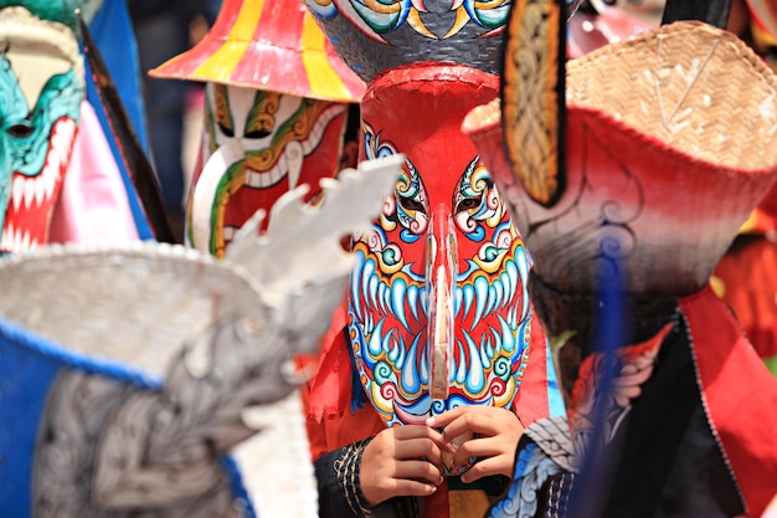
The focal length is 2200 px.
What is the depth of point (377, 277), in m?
2.974
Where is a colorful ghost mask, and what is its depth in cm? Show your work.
Pixel: (258, 155)
Endpoints: (190, 236), (317, 99)
Apparent size = √((317 - 190)² + (236 - 99)²) = 187 px
Real size ≈ 31.0 cm
Depth = focal length × real size / apparent size = 2200 × 31.0 / 187 = 364.7 cm
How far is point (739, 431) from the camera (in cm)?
242.4
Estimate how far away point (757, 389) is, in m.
2.446
